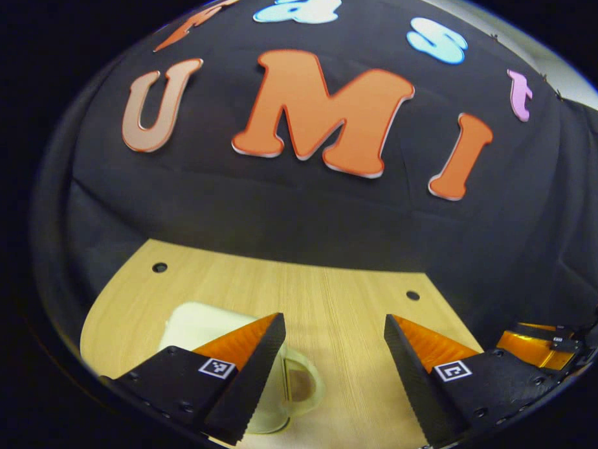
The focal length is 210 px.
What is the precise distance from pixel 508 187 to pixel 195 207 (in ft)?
3.158

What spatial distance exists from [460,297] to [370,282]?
497 millimetres

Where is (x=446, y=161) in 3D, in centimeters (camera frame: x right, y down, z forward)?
(35.9, -18.6, 40.0)

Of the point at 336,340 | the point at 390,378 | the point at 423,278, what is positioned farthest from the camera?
the point at 423,278

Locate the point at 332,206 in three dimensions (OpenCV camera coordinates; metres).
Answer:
(0.080, -0.050, 0.496)

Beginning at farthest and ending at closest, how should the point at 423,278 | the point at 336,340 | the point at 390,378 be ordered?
the point at 423,278 > the point at 336,340 > the point at 390,378

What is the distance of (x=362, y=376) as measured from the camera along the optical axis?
298mm

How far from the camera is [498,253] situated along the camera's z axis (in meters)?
0.527

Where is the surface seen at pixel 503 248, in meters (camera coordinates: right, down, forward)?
(0.799, 0.105, 0.513)

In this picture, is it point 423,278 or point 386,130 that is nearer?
point 386,130

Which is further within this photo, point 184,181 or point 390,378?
point 184,181

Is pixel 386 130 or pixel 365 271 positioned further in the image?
pixel 365 271

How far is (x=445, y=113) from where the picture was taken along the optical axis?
332 mm

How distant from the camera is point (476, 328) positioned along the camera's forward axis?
64.7 cm

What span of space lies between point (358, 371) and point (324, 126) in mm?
580

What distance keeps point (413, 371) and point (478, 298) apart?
102.0cm

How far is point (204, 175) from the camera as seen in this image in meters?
0.467

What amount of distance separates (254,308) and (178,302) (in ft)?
0.668

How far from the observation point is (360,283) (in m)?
0.593

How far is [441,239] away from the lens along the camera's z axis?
0.534 meters

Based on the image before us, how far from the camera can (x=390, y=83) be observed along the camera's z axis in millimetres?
314

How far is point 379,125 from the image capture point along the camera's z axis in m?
0.372

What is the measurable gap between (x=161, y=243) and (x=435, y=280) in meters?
1.018
